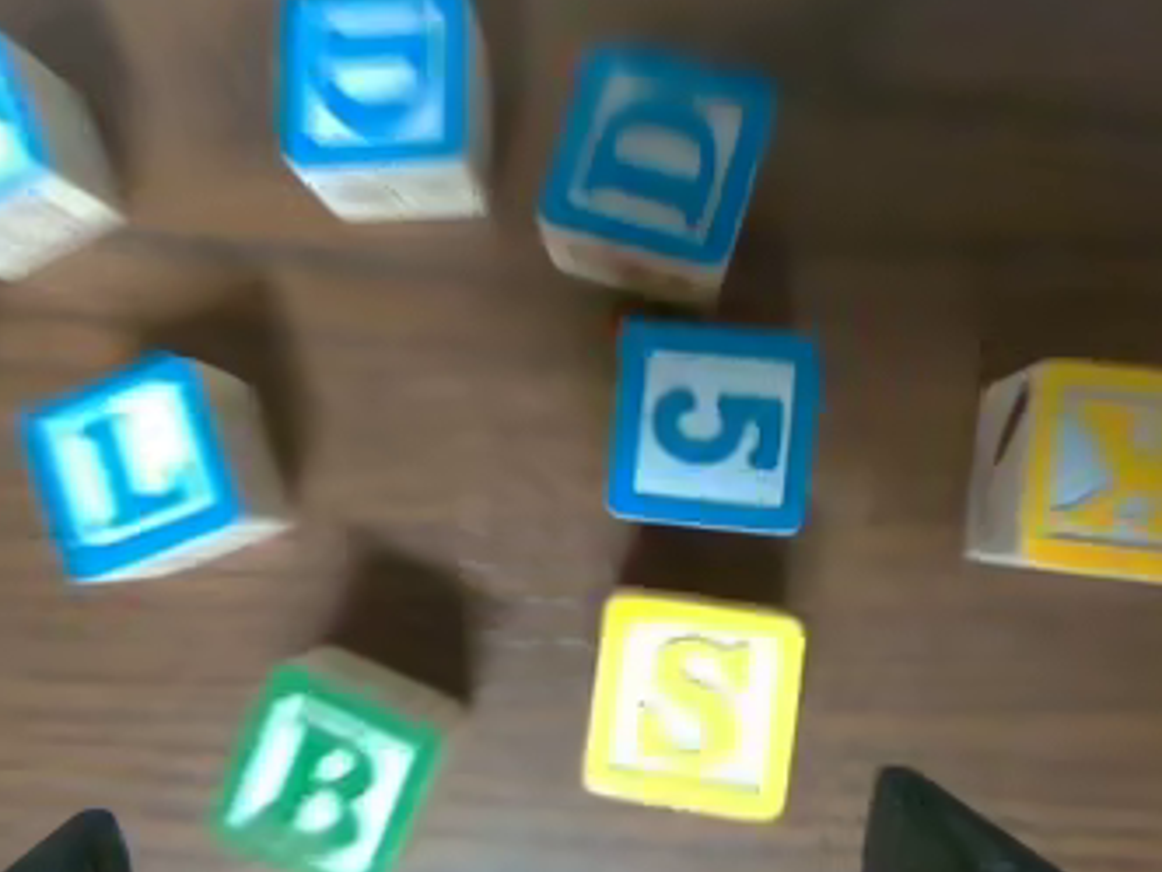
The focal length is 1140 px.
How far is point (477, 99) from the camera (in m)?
0.191
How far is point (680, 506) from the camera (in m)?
0.172
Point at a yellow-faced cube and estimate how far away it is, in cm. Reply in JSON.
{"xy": [698, 688], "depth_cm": 17.1}
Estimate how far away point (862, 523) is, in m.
0.198
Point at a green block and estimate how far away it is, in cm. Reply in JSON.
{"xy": [330, 768], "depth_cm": 17.9}
